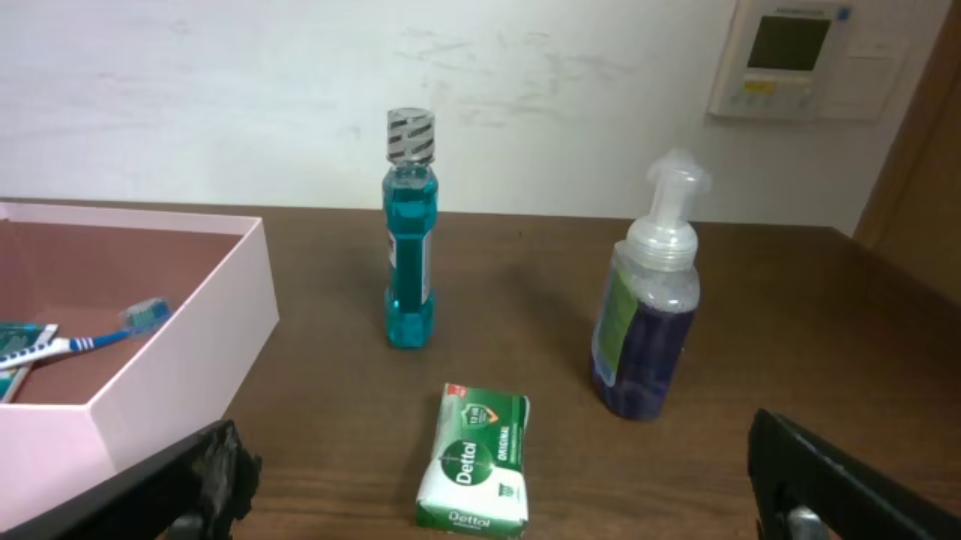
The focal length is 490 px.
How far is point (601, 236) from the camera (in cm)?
59.9
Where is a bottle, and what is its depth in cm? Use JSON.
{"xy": [652, 290], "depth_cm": 29.5}
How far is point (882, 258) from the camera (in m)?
0.599
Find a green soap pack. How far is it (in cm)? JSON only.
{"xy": [472, 495], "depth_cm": 24.2}
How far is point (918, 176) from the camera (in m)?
0.590
